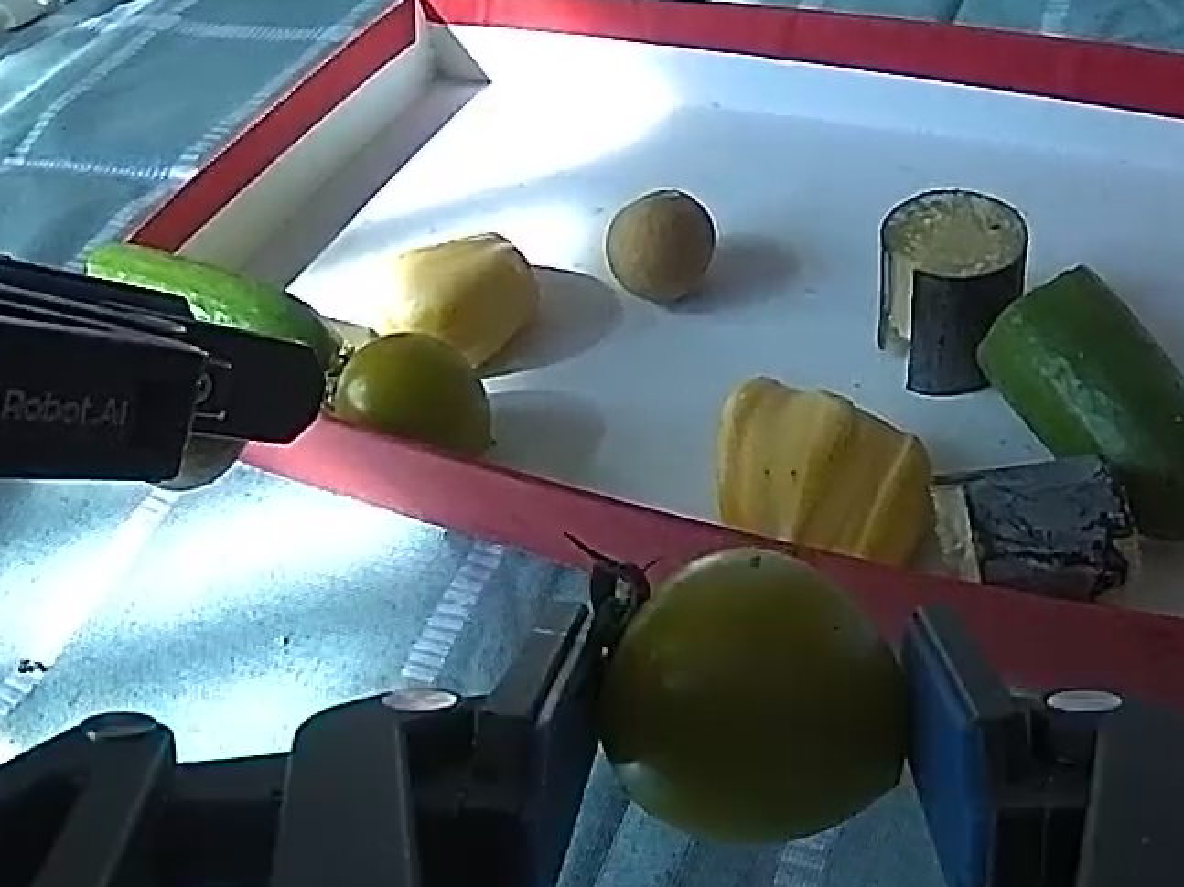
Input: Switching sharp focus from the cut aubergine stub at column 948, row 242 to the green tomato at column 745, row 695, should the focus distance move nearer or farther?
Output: Nearer
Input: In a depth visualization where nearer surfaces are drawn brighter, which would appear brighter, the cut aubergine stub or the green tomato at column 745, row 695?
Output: The green tomato
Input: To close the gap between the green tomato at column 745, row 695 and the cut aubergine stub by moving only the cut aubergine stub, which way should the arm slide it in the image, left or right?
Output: Left
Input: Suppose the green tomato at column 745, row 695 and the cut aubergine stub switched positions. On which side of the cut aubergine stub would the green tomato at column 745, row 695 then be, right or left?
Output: Right
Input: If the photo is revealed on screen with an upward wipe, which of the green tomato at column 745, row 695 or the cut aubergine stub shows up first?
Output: The green tomato
